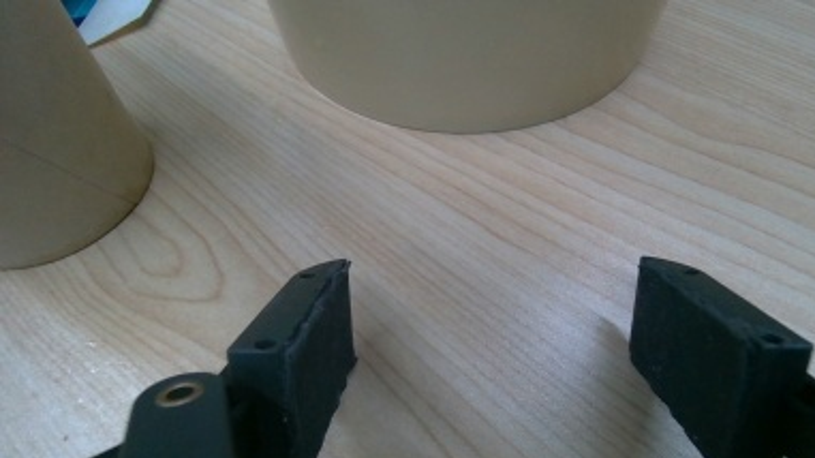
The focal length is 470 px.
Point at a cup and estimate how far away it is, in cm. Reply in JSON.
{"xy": [58, 159], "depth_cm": 10.5}
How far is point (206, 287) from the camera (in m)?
0.115
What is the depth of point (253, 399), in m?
0.063
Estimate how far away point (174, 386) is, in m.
0.061
